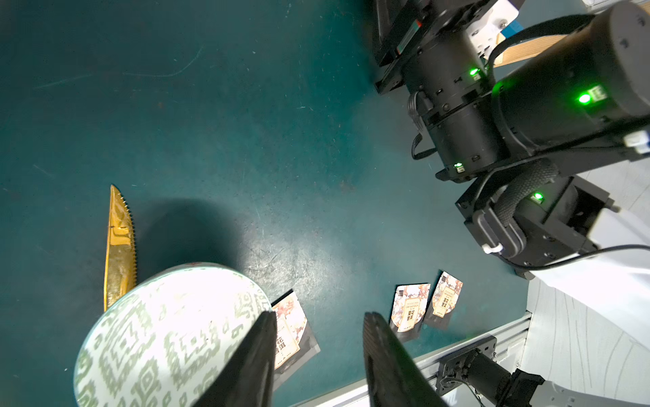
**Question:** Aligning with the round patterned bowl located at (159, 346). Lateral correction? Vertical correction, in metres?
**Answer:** 0.132 metres left and 0.098 metres down, then it's aligned.

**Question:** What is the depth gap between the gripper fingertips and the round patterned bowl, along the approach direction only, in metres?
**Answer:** The round patterned bowl is 0.052 metres ahead.

